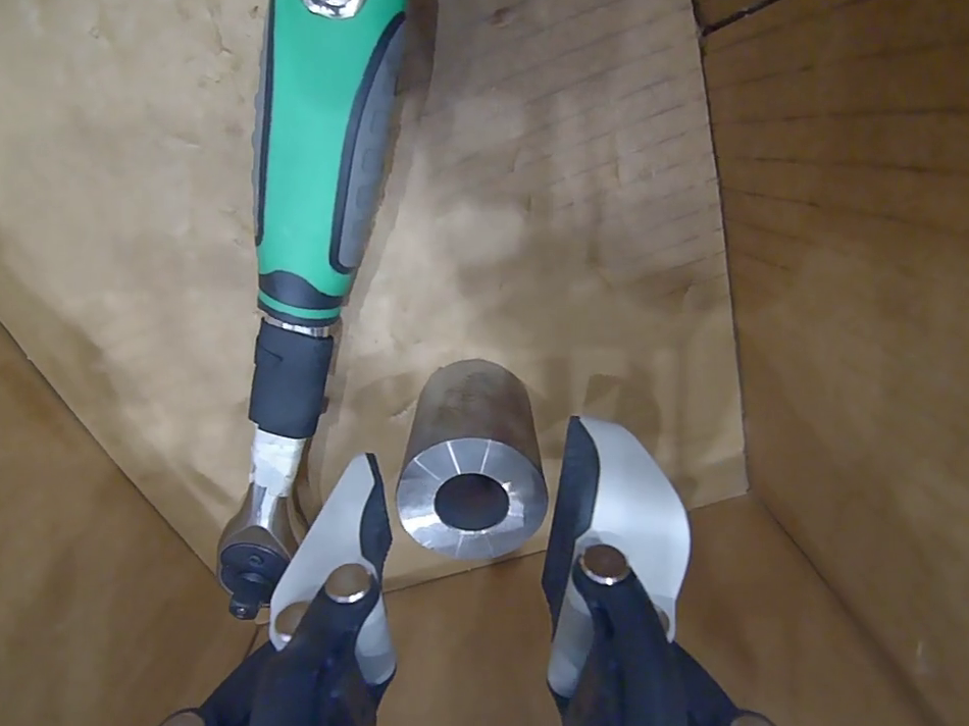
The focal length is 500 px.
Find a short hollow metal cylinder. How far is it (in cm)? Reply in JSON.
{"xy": [470, 497], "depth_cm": 13.0}
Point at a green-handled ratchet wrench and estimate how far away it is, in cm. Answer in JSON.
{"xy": [319, 152], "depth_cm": 10.8}
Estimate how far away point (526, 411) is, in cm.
14.7
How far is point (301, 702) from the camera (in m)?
0.067
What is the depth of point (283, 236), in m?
0.118
